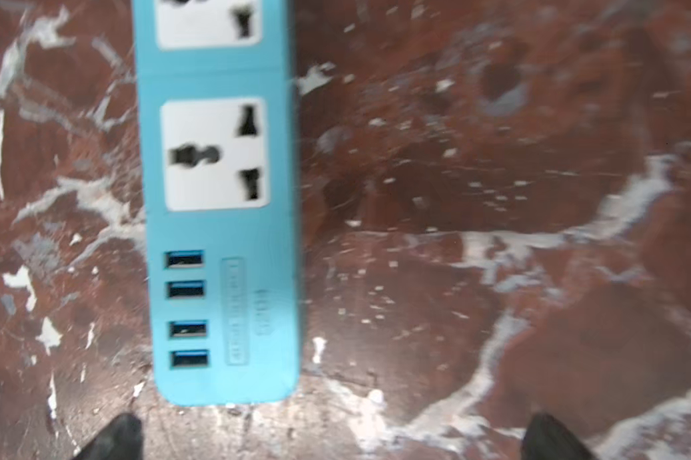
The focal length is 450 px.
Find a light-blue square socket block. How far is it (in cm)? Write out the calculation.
Location: (226, 329)
Edge pixels: (141, 148), (294, 140)
Apparent span = sqrt((294 - 141)**2 + (148 - 140)**2) = 153 px
True span ~ 5.0 cm
Distance = focal length * true span / apparent span = 450 * 5.0 / 153 = 14.7 cm
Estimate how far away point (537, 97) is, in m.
0.177
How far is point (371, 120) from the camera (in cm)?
17.7
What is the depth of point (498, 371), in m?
0.181
